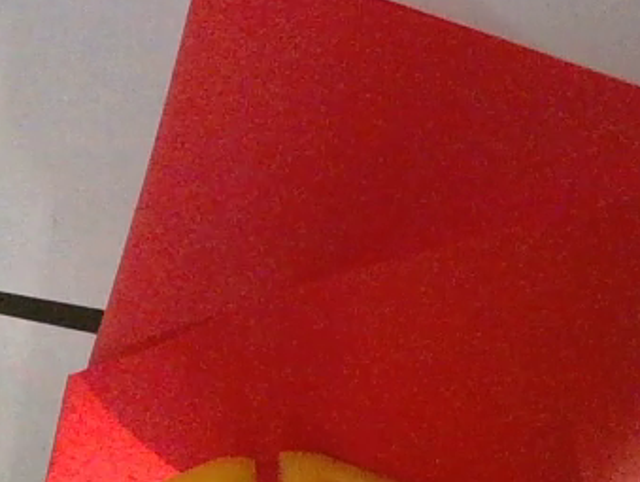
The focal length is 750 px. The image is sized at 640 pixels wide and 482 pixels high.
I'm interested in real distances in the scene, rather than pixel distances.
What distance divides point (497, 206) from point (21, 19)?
3.02 inches

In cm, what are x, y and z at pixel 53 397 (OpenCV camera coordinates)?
(-4.3, 2.5, 11.8)

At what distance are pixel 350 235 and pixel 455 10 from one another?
2.5cm

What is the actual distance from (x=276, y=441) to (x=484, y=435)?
2.5 cm

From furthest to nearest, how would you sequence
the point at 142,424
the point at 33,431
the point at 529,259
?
the point at 33,431 → the point at 142,424 → the point at 529,259

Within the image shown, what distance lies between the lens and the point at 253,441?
0.09 m

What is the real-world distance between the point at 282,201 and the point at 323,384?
0.02 metres

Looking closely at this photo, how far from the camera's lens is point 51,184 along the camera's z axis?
4.30 inches

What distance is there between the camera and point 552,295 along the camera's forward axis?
7.0 cm

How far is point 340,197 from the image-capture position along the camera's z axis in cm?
8.0

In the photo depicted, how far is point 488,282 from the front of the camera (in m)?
0.07

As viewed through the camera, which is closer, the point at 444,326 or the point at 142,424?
the point at 444,326

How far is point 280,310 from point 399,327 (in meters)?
0.01

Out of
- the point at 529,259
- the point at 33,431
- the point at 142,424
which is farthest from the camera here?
the point at 33,431

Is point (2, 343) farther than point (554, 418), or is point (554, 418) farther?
point (2, 343)

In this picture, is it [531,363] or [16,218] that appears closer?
[531,363]

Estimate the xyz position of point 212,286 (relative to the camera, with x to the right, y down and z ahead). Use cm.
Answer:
(-1.3, 0.6, 9.1)

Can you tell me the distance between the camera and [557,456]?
7.2cm

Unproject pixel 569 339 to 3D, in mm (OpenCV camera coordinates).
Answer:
(22, 9, 70)

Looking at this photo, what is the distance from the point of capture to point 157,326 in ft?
0.32

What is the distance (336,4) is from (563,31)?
0.02 m

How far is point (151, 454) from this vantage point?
100 mm

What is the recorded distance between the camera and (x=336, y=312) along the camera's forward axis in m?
0.08
